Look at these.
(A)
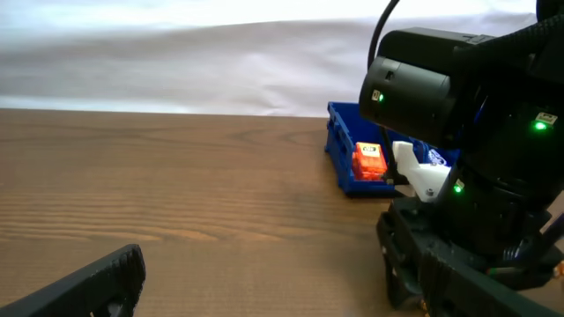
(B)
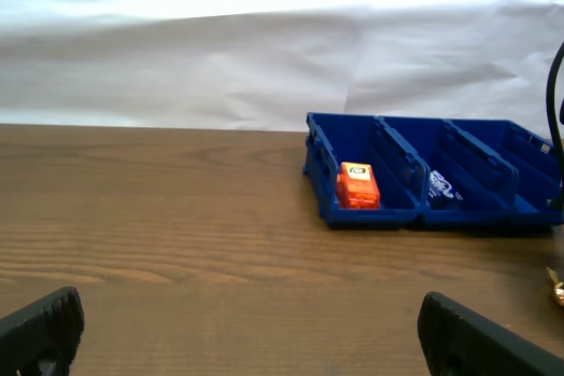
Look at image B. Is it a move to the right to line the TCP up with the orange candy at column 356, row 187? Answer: Yes
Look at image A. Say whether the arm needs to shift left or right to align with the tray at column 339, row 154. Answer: Right
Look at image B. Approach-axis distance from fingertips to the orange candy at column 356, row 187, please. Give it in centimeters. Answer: 28.6cm
